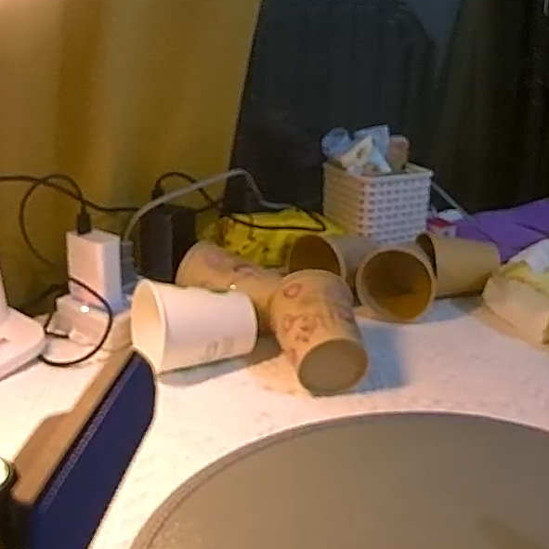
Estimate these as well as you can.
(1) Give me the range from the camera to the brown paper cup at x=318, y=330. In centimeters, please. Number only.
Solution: 39.8
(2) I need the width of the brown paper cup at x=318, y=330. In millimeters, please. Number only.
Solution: 59
